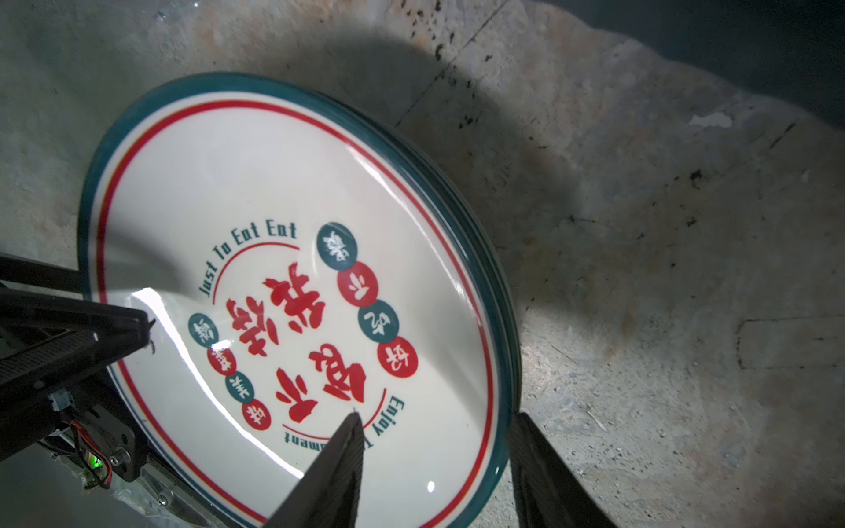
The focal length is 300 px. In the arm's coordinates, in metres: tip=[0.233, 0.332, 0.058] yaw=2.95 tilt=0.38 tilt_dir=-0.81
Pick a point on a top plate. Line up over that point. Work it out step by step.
Top plate: pixel (292, 248)
Where the gripper would land: (448, 386)
Offset right in the picture ≈ -0.069 m
Offset up in the picture ≈ 0.045 m
Picture right, in the arm's axes = (cos(yaw), sin(yaw)) = (cos(2.95), sin(2.95)) = (-0.982, 0.190)
Picture up, in the arm's axes = (-sin(yaw), cos(yaw)) = (-0.190, -0.982)
Move = offset right · picture right + offset up · picture up = -0.069 · (-0.982, 0.190) + 0.045 · (-0.190, -0.982) = (0.059, -0.057) m
Target = tip + move = (0.233, 0.332) + (0.059, -0.057) = (0.292, 0.275) m
Distance to move = √(0.059² + (-0.057)²) = 0.082 m
Already lined up (within 0.02 m)? 0.082 ≥ 0.02, so no
